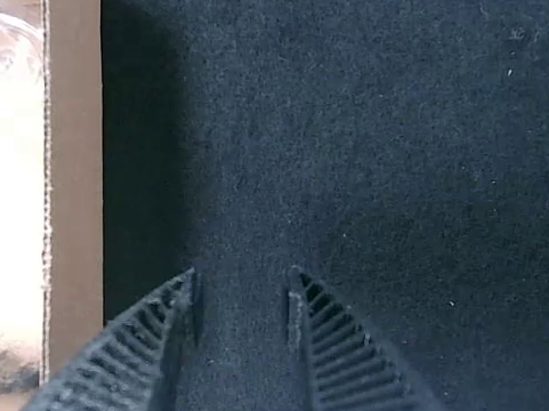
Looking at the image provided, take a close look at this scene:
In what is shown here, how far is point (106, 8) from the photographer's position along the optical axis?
21.5 cm

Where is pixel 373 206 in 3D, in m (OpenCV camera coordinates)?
(0.039, 0.000, 0.208)

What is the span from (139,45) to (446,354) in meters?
0.174

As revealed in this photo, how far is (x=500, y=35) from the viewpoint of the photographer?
21.3cm

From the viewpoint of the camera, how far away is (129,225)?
8.17 inches

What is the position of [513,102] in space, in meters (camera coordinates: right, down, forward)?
(0.093, -0.040, 0.211)

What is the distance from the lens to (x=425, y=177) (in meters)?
0.209

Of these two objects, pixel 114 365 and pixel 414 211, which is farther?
pixel 414 211

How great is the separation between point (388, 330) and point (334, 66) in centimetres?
10.7

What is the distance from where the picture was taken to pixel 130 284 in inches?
8.07

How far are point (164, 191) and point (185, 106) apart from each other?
0.117 feet

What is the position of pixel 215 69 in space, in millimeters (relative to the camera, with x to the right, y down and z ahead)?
(-24, -56, 213)

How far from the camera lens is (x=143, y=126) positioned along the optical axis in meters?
0.211

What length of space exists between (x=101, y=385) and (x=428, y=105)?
0.544ft

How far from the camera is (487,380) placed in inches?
8.01

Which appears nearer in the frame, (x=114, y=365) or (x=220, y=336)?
(x=114, y=365)

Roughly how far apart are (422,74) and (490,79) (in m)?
0.026

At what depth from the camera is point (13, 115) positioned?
208mm

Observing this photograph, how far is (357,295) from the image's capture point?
20.5cm

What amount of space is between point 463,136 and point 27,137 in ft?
0.574

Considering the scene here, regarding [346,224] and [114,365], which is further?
[346,224]
